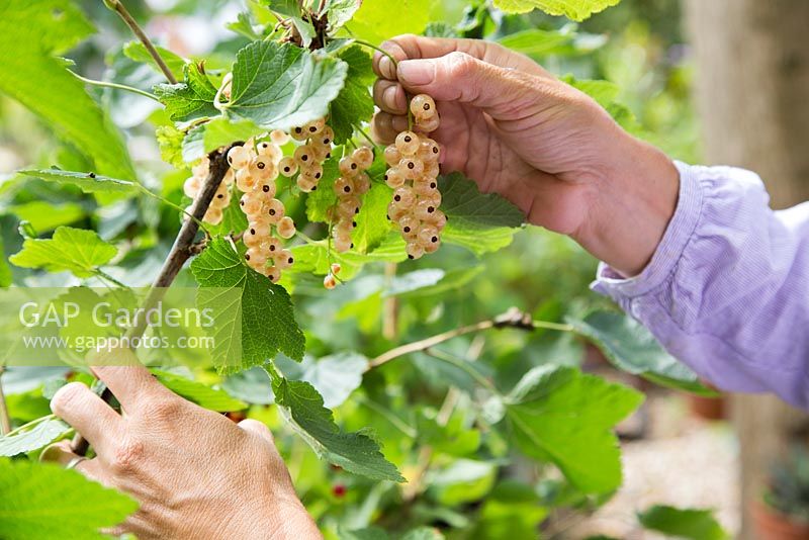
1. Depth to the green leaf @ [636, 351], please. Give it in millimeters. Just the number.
658
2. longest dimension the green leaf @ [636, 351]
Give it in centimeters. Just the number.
9.0
